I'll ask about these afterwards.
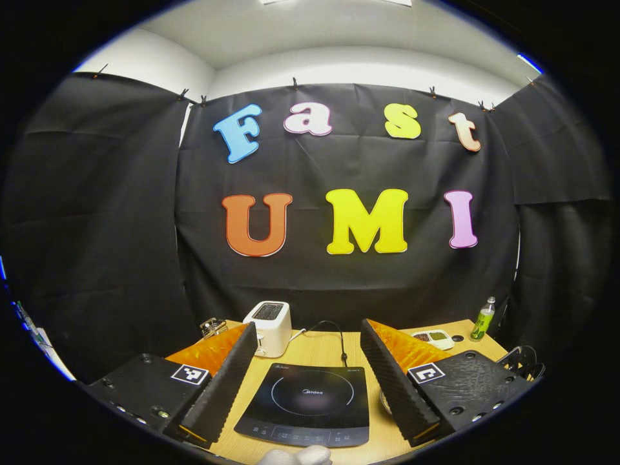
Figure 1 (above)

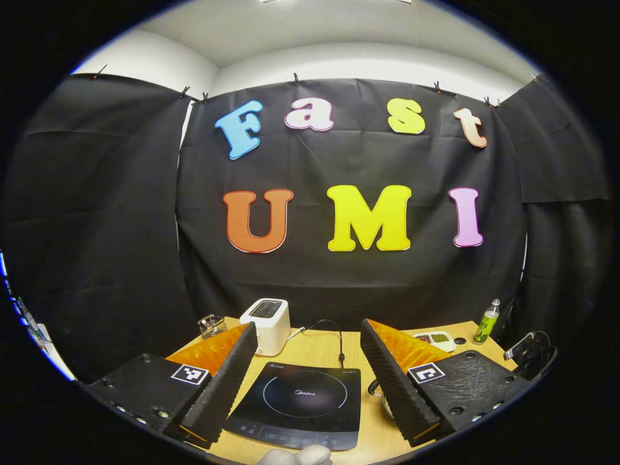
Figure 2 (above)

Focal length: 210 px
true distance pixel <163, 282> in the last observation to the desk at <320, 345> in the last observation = 704 mm
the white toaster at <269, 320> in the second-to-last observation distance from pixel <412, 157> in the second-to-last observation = 907 mm
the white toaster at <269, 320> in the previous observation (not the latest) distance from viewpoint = 562 mm
